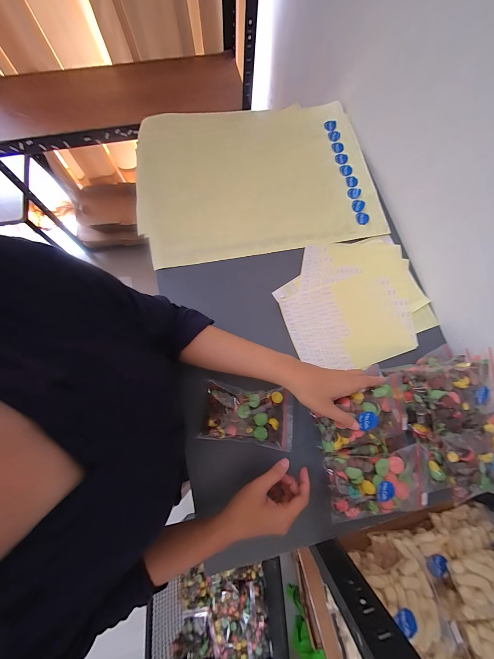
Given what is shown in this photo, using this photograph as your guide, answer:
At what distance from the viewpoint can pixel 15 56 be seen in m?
0.900

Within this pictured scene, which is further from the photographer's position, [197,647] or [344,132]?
[197,647]

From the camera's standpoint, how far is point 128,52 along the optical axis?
1076 millimetres

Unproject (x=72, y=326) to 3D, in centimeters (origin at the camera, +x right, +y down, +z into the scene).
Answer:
(-20.5, -0.4, 29.4)

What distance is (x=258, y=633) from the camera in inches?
38.34

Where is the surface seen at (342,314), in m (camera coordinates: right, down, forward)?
(0.177, -0.029, 0.467)

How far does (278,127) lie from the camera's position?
0.590 m

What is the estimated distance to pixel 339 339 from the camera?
0.453 m

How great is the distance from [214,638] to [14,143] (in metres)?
1.914

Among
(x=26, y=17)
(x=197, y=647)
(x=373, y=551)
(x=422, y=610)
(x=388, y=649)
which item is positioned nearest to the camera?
(x=388, y=649)

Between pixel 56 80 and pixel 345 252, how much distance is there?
1.242 metres

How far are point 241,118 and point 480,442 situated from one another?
774mm

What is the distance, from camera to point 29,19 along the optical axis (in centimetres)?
85.8

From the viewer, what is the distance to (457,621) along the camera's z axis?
331 mm

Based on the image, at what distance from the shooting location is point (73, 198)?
1377mm

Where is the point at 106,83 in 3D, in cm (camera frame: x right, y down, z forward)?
(-50.5, -88.7, 90.4)

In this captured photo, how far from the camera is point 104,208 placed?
129.3 centimetres

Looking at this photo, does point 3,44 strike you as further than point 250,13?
Yes

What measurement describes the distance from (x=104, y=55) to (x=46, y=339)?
133.4cm

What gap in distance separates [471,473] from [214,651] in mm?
1281

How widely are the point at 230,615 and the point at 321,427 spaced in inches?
46.73

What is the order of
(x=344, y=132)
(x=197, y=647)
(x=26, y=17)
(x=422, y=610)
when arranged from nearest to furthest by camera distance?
1. (x=422, y=610)
2. (x=344, y=132)
3. (x=26, y=17)
4. (x=197, y=647)
